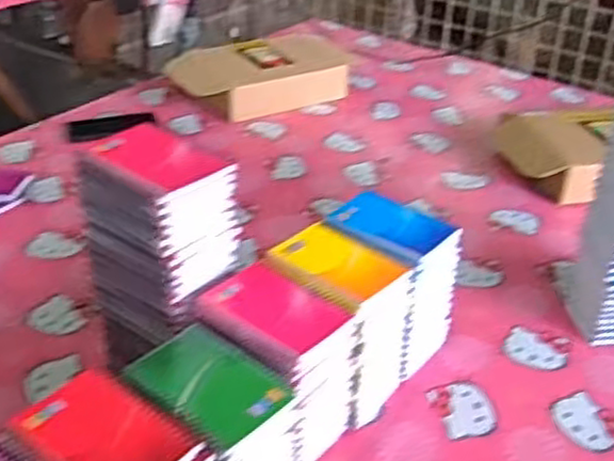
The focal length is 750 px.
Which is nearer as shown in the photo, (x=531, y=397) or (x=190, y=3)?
(x=531, y=397)

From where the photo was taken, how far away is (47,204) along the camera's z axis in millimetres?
1201

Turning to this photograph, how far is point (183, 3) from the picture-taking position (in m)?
2.337

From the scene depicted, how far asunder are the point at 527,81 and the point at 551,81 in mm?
56

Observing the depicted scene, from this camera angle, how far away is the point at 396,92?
5.383 feet

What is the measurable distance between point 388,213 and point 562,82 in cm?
105.3

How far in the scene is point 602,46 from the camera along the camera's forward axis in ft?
5.539

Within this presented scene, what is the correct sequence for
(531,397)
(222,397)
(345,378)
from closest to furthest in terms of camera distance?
1. (222,397)
2. (345,378)
3. (531,397)

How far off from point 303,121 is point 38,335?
2.450 ft

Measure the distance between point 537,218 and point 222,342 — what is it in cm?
68.9

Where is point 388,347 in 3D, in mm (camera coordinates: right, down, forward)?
(90, 128, 815)

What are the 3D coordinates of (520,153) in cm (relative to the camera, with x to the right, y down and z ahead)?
(37.8, -13.6, 131.4)

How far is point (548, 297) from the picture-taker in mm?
1037

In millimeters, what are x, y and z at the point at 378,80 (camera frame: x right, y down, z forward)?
(163, -337, 1697)

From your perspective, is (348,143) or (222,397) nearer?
(222,397)

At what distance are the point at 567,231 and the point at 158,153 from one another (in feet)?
2.203

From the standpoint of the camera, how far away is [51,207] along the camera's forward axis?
1.193 m

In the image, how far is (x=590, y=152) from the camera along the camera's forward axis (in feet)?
3.868

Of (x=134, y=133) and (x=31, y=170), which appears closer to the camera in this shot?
(x=134, y=133)

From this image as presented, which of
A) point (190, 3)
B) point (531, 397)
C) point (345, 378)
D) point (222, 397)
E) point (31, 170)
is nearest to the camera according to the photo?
point (222, 397)

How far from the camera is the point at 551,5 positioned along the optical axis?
169.5cm

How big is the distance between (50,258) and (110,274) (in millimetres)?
333

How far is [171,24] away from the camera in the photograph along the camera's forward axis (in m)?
2.353
